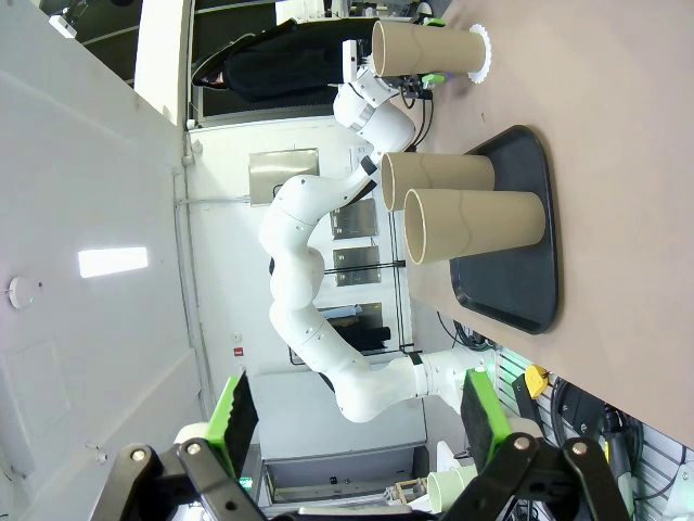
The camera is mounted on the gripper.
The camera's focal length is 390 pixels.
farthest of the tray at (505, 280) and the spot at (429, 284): the spot at (429, 284)
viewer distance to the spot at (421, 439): 4.51 m
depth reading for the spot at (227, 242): 4.54 m
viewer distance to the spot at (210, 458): 0.09 m
